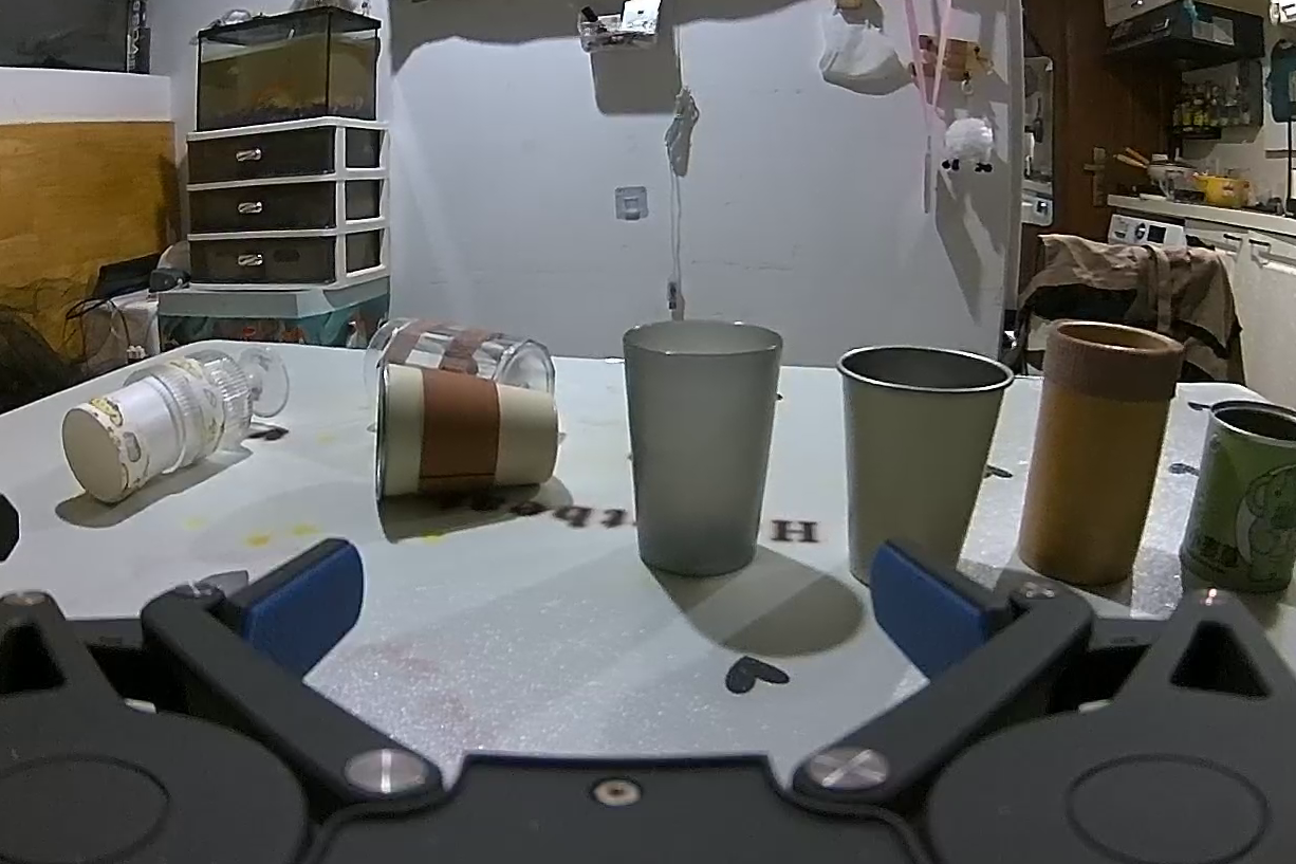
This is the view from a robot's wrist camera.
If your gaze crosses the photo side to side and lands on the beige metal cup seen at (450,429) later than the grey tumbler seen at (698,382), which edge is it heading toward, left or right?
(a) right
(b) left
b

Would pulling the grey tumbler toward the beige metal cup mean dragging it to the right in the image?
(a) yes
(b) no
b

